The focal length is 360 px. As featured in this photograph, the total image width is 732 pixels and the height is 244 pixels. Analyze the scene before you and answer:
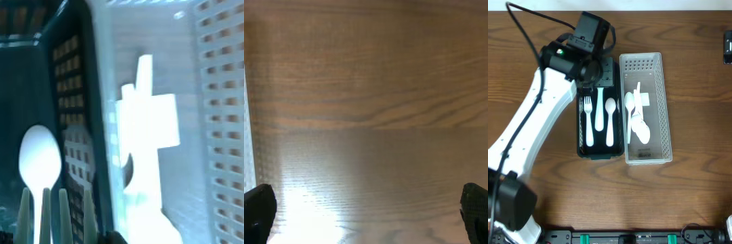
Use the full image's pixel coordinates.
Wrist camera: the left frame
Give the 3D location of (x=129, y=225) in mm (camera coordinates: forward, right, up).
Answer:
(291, 4, -83)

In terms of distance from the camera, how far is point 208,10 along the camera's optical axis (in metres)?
0.297

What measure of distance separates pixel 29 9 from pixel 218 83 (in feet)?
0.529

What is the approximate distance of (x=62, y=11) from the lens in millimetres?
217

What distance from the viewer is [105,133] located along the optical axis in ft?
0.682

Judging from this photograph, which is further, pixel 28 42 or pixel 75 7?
pixel 28 42

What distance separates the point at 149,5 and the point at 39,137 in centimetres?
14.6

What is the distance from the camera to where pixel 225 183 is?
312mm

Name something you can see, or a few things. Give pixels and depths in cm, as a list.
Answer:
- spoon (39, 157): 27.2 cm

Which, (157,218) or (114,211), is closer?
(114,211)

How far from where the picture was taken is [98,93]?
206 millimetres

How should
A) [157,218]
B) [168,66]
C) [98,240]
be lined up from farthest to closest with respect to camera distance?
[168,66], [157,218], [98,240]

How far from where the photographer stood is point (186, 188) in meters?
0.329

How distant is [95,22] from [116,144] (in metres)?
0.072

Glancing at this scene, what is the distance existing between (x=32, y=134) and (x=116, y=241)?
0.200 m

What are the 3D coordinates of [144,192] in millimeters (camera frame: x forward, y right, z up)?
(302, 17, -58)

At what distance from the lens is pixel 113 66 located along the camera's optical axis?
0.982ft

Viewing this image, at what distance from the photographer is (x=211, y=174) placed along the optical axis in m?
0.326
